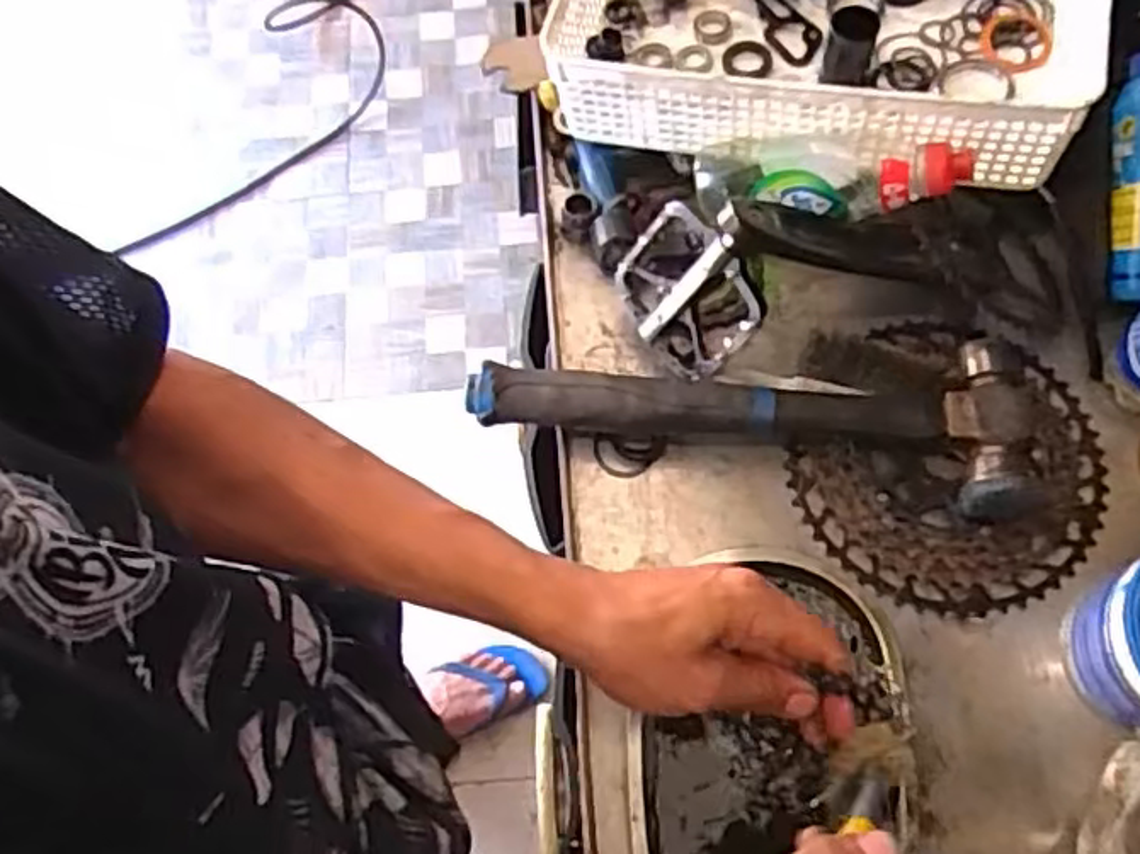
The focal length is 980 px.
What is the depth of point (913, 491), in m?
0.592
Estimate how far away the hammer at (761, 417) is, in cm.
61.2
